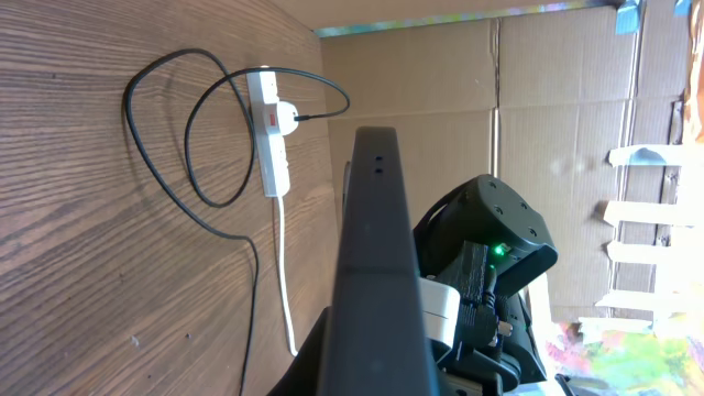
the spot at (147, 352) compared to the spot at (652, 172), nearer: The spot at (147, 352)
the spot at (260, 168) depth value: 22.7 inches
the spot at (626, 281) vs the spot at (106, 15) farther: The spot at (626, 281)
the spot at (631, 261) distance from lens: 36.7 inches
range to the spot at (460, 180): 38.3 inches
